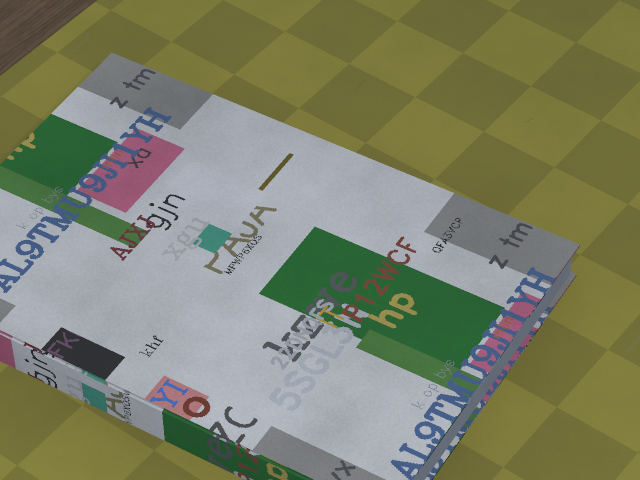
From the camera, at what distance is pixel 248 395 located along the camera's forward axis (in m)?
0.744

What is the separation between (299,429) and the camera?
2.408 feet

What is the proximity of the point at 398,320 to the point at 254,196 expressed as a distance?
0.265 ft

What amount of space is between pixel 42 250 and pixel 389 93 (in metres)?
0.165

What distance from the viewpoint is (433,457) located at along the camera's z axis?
73.8 centimetres

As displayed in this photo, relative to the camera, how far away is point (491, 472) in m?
0.742

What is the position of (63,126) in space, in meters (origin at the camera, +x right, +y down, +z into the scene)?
(-0.099, -0.044, 0.837)

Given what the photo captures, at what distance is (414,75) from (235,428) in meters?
0.207

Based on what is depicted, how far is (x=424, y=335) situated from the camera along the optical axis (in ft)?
2.501

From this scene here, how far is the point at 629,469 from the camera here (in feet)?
2.435

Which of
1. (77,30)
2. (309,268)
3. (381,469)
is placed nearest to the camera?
(381,469)

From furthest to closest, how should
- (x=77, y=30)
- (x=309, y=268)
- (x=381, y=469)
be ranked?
(x=77, y=30), (x=309, y=268), (x=381, y=469)

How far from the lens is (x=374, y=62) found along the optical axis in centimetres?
88.7

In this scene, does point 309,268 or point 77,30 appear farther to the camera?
point 77,30

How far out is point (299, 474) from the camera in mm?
722

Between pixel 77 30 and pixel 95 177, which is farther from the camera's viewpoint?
pixel 77 30

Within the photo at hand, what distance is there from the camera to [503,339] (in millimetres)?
761

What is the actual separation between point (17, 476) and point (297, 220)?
14.2 centimetres

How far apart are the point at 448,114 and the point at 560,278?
0.102 m

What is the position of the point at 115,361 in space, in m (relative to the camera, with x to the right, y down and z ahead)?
(-0.071, 0.042, 0.755)

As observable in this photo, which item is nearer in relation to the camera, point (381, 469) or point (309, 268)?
point (381, 469)

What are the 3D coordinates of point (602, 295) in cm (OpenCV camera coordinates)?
(10.3, 2.0, 79.7)

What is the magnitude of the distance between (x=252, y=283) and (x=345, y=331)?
0.040m
